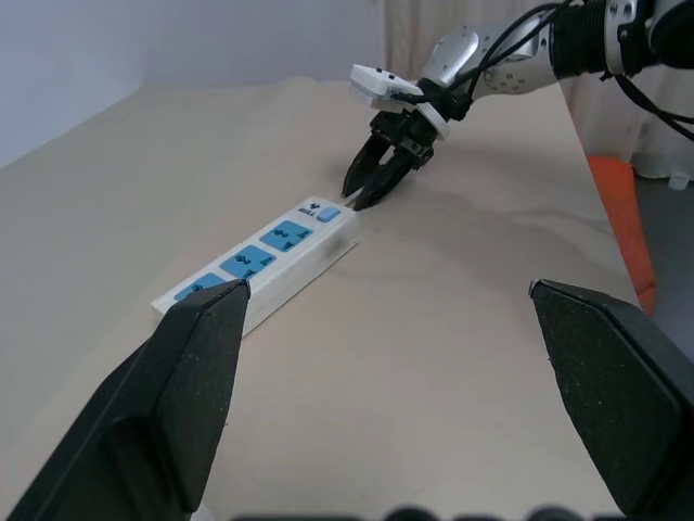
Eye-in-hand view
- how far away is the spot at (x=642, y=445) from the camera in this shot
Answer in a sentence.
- The spot at (x=642, y=445) lies at roughly 6.5 cm from the camera.
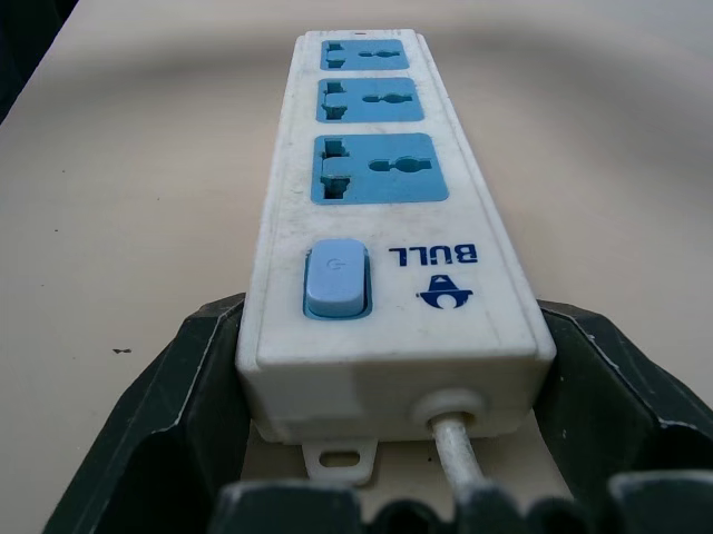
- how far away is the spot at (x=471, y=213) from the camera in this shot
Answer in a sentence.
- The spot at (x=471, y=213) lies at roughly 9.8 cm from the camera.
